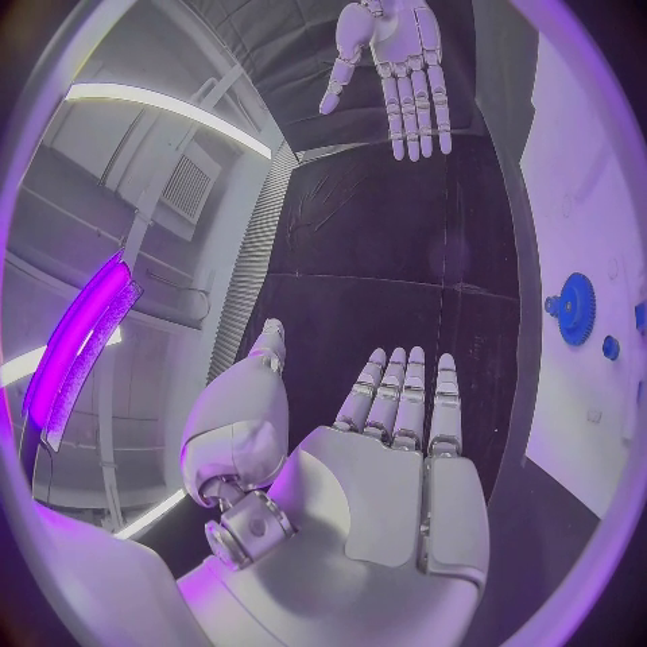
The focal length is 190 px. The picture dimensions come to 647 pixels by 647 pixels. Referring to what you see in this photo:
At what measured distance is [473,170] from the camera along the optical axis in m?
0.64

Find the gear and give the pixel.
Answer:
[577, 307]

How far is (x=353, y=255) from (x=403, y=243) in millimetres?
255

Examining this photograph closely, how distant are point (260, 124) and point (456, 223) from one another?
3.15 m

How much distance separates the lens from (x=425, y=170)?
30.66 inches

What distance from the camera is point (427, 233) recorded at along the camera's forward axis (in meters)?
0.73

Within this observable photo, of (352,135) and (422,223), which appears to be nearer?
(422,223)

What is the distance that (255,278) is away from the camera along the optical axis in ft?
4.31

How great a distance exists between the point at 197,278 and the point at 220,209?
72.1 cm

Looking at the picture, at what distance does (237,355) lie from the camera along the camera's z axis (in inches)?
45.66

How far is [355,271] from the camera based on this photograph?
89.2 centimetres

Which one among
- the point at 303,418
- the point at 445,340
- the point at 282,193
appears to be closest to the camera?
the point at 445,340

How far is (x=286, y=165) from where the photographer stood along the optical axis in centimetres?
157.7

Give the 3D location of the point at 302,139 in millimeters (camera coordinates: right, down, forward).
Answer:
(-188, -1172, 1175)

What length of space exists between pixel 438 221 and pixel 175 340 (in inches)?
92.37

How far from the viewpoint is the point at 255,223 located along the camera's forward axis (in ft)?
5.05

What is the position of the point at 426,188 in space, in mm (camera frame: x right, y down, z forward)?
(512, -558, 763)
